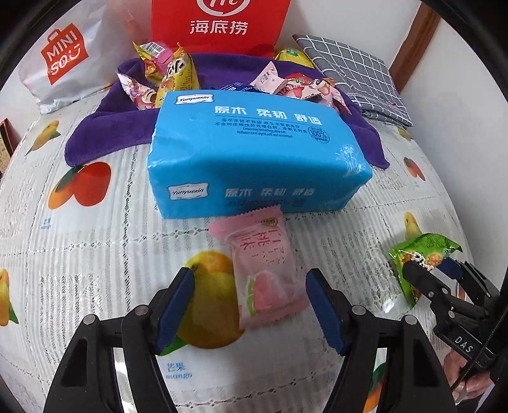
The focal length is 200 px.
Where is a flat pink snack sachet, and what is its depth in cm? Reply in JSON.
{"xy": [264, 270], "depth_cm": 11.3}
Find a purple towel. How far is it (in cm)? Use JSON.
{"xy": [108, 130], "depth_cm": 13.2}
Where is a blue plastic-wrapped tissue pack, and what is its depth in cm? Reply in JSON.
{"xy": [250, 152], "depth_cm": 10.1}
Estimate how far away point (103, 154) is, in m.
0.147
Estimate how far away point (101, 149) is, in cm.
14.2
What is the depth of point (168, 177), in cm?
9.7
